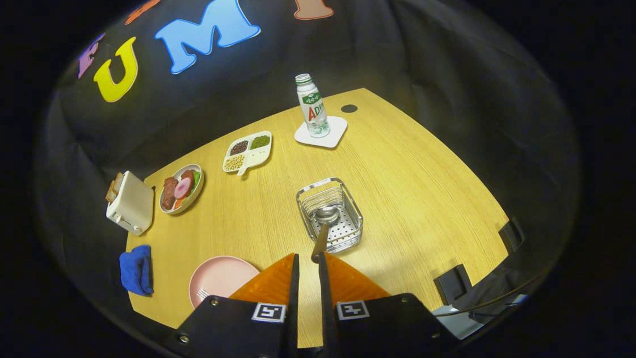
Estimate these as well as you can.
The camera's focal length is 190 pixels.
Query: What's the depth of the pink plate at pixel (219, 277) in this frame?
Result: 27.3 centimetres
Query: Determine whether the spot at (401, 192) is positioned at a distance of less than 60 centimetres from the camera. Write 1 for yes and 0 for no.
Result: 1
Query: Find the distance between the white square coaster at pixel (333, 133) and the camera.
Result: 49.7 centimetres
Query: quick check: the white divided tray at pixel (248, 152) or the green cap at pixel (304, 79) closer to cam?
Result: the green cap
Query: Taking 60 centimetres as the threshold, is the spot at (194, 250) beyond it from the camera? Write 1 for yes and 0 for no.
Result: 0
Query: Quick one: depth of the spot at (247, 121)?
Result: 66.7 centimetres
